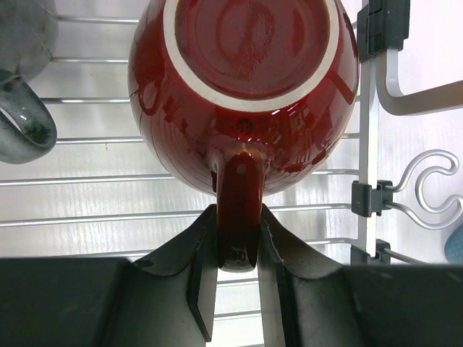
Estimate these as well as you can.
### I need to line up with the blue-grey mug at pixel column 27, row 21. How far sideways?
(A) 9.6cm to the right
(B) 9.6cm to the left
B

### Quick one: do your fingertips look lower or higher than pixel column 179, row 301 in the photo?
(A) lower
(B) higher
B

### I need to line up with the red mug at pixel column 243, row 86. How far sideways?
0.2cm to the right.

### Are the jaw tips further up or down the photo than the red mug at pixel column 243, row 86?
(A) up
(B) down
B

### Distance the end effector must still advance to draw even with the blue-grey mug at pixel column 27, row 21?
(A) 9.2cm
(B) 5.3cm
B

